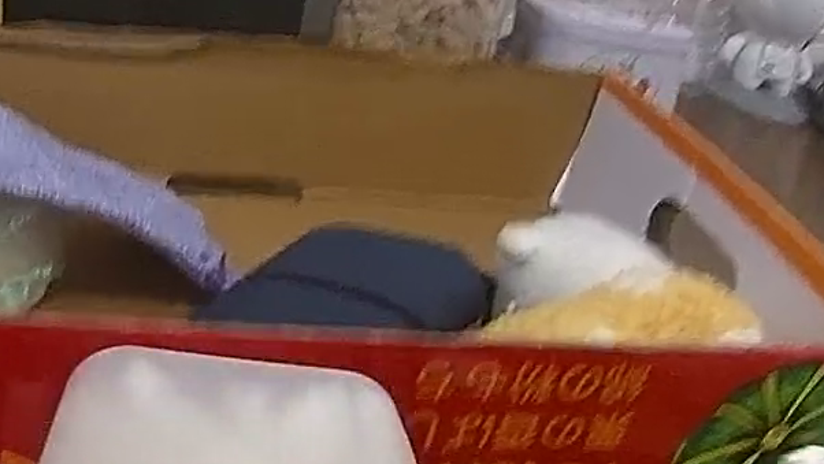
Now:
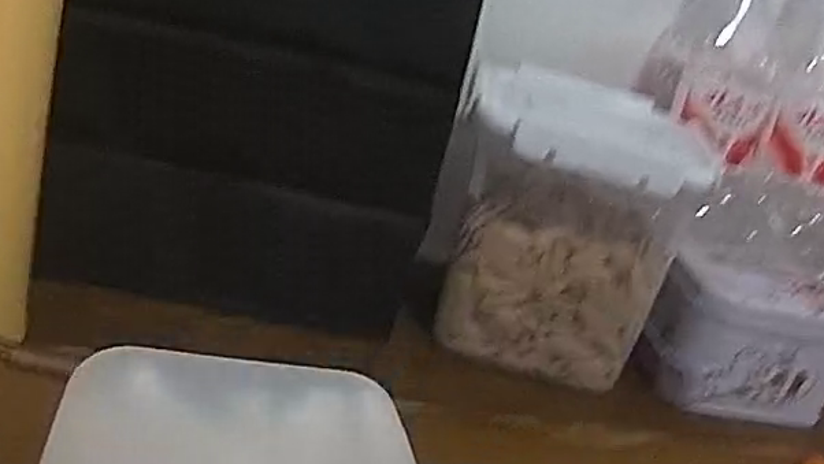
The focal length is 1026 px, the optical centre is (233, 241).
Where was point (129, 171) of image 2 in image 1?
out of view
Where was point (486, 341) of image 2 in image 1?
hidden
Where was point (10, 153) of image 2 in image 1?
out of view
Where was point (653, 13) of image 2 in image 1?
out of view
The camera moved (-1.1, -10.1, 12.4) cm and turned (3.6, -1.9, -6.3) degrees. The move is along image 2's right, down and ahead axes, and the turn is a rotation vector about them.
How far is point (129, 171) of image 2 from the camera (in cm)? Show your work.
Match in image 1: out of view, so can't triangulate
Depth by eye: about 47.1 cm
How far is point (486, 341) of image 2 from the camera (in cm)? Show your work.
Match in image 1: hidden, so can't triangulate
Depth by eye: about 48.0 cm
